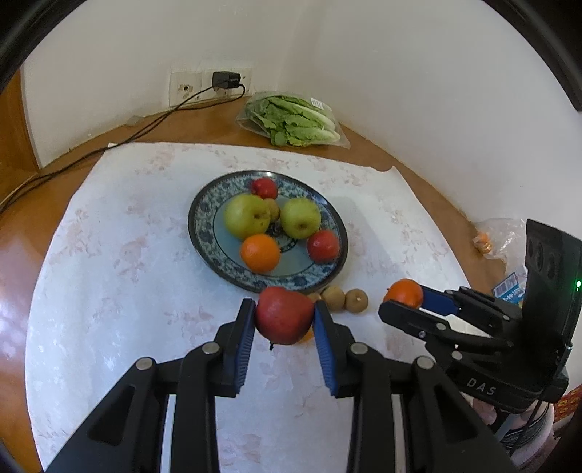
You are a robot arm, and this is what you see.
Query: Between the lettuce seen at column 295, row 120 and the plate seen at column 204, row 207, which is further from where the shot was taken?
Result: The lettuce.
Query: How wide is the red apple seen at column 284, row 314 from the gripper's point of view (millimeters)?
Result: Around 29 millimeters.
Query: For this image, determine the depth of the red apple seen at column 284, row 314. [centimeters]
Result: Around 10.4 centimeters.
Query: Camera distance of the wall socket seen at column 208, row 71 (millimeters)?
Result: Around 404 millimeters.
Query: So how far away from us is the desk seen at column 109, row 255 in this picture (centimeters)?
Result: Around 17.4 centimeters.
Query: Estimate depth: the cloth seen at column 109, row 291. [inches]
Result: Around 6.1 inches.
